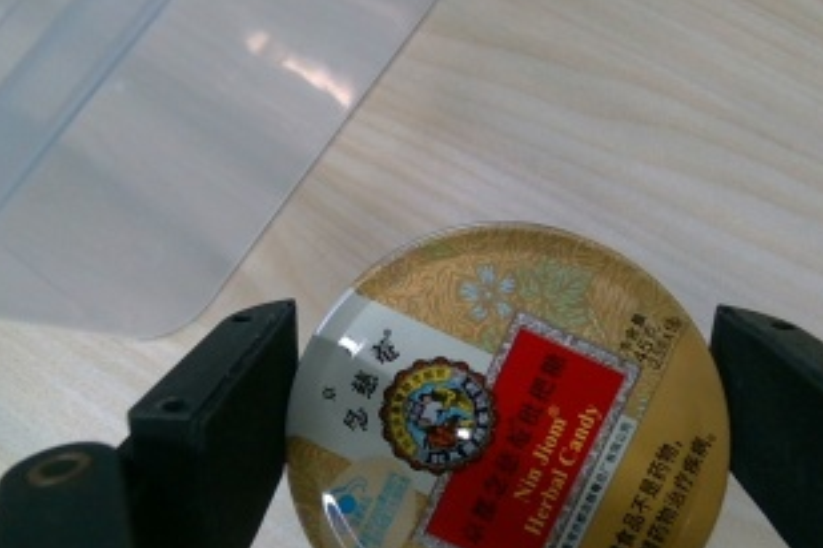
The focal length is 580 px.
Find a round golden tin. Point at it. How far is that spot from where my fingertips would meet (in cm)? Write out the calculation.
Where the fingertips would meet: pixel (489, 326), depth ≈ 11.2 cm
Round golden tin: pixel (510, 442), depth ≈ 7.6 cm
Forward = object depth − fingertip depth = 7.6 − 11.2 = -3.6 cm
Right of the fingertips ≈ 0.0 cm
Down from the fingertips ≈ 1.3 cm
Total distance = √(forward² + right² + down²) = √((-3.6)² + 0.0² + 1.3²) = 3.8 cm
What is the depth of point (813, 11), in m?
0.190
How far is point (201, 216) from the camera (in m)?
0.188
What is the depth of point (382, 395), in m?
0.077
